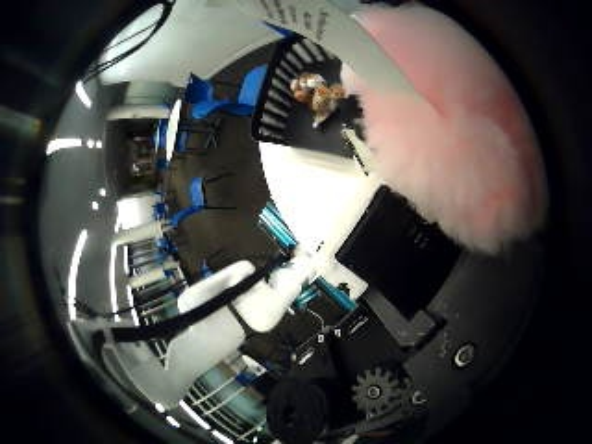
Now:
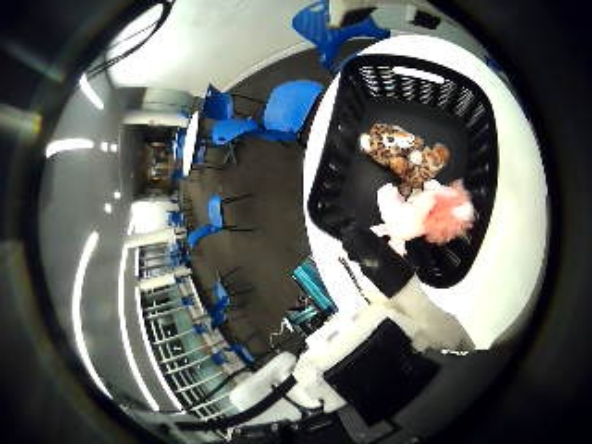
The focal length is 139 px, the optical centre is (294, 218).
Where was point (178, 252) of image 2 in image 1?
[165, 245]
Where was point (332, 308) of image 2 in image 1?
[291, 243]
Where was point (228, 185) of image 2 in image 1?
[209, 168]
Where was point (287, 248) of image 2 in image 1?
hidden
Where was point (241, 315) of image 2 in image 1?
hidden
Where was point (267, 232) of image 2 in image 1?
[247, 208]
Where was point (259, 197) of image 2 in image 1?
[239, 175]
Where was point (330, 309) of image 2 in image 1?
[290, 245]
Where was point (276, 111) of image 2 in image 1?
[249, 91]
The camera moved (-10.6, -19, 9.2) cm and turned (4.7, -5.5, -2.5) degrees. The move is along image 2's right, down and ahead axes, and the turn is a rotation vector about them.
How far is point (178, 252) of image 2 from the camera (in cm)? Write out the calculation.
Same point in image 1: (165, 245)
Lens distortion: too large to triangulate
Estimated depth ~ 499.4 cm
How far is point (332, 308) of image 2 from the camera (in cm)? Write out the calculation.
Same point in image 1: (291, 243)
Lens distortion: too large to triangulate
Estimated depth ~ 46.3 cm
